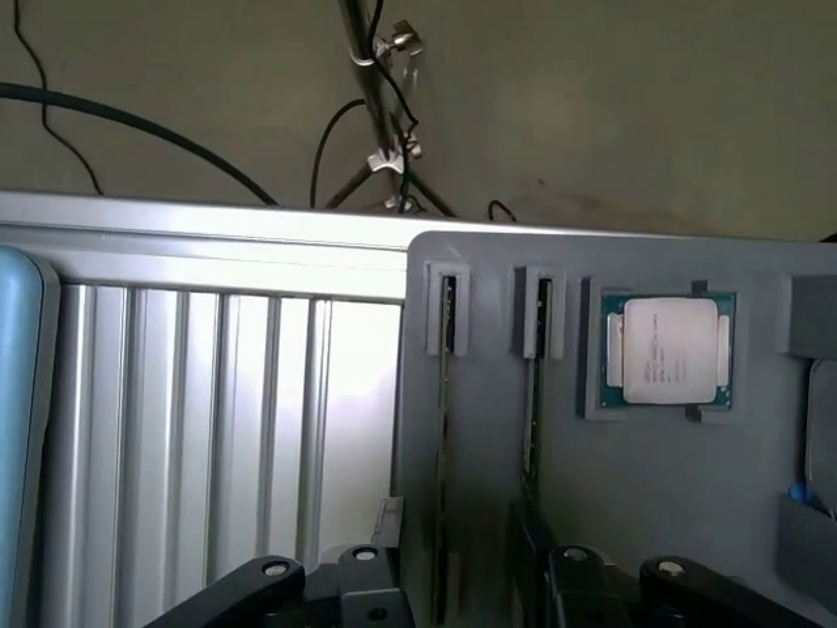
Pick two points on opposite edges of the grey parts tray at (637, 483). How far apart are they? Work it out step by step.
Physical span: about 17.2 cm
Edge pixels: (398, 429), (803, 429)
Apparent span = 803 - 398 = 405 px
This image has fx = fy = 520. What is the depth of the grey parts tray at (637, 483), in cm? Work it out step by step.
Depth = focal length * physical span / apparent span = 520 * 17.2 / 405 = 22.1 cm
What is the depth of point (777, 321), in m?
0.215
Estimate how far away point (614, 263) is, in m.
0.213
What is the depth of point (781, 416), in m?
0.216
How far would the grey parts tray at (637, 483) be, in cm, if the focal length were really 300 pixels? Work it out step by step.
Depth = focal length * physical span / apparent span = 300 * 17.2 / 405 = 12.7 cm
